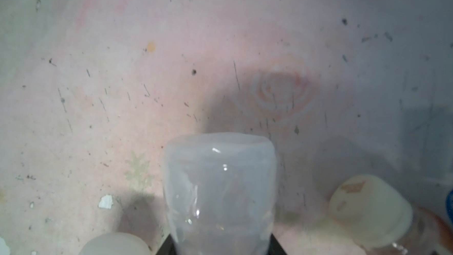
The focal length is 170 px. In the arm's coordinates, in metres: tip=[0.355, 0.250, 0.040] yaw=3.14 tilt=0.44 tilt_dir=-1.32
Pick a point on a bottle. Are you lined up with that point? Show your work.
Bottle: at (407, 242)
Going straight down, the gripper lands at: (220, 214)
Error right in the picture ≈ 0.089 m
Error up in the picture ≈ 0.006 m (measured in the arm's xy plane; from this camera angle, the point appears below the landing spot)
Picture right, in the arm's axes = (cos(yaw), sin(yaw)) = (cos(3.14), sin(3.14)) = (-1.000, 0.002)
Picture up, in the arm's axes = (-sin(yaw), cos(yaw)) = (-0.002, -1.000)
Move = error right × picture right + error up × picture up = 0.089 × (-1.000, 0.002) + 0.006 × (-0.002, -1.000) = (-0.089, -0.006) m
Goal = tip + move = (0.355, 0.250) + (-0.089, -0.006) = (0.266, 0.244) m
Length of the move = √((-0.089)² + (-0.006)²) = 0.089 m
Lined up (within 0.02 m)? 0.089 ≥ 0.02, so no
